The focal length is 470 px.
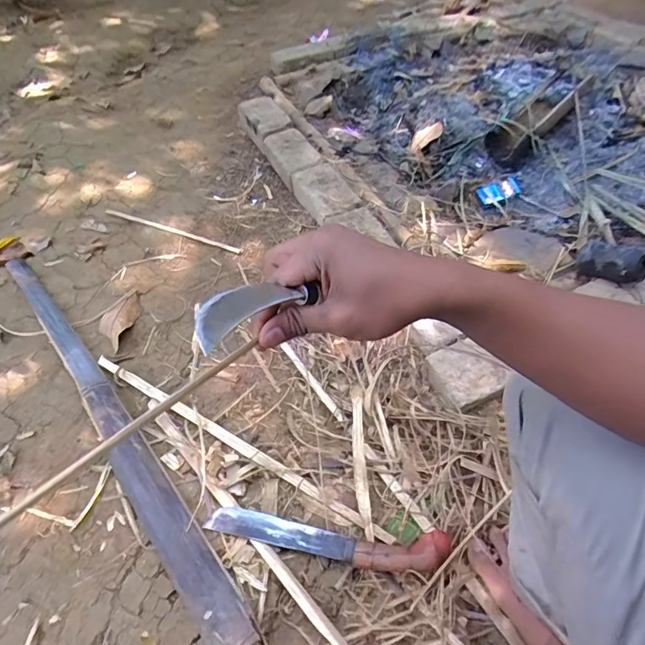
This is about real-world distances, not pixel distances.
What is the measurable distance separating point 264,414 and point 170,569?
0.27 metres

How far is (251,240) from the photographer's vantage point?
3.844 ft

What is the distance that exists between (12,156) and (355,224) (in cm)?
133.6

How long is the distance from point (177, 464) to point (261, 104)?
1197mm

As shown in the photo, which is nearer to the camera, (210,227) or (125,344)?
(125,344)

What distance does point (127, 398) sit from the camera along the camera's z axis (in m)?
0.91

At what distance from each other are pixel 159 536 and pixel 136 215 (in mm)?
919

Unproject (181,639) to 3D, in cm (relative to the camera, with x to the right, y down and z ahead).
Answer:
(-18.6, 41.9, 62.5)

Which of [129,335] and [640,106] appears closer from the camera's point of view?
[129,335]

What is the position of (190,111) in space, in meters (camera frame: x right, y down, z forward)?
(-0.479, -0.764, 1.710)

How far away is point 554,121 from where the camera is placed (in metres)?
1.24

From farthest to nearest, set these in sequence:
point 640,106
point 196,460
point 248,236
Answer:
point 640,106, point 248,236, point 196,460

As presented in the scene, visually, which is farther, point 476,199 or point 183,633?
point 476,199

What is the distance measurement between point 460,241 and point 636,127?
2.509 ft

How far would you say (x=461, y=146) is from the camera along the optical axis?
1.30 meters

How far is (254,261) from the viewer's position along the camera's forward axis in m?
1.13

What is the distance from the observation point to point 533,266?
3.174 ft

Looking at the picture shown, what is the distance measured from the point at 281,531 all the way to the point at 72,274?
85.6 cm

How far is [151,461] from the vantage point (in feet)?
2.56

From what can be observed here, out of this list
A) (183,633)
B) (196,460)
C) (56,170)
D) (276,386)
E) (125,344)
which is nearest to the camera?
(183,633)

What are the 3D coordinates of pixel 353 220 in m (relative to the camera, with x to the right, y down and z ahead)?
(0.071, -0.233, 1.083)

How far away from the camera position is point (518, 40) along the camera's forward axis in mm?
1807

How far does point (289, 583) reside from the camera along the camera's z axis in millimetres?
653
